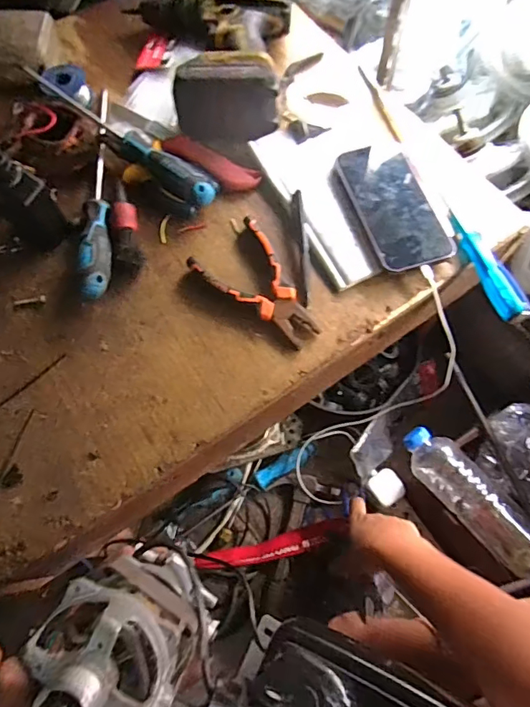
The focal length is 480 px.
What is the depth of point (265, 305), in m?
0.486
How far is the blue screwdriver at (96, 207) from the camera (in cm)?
54.0
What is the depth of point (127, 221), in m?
0.514
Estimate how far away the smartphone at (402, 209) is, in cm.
52.7
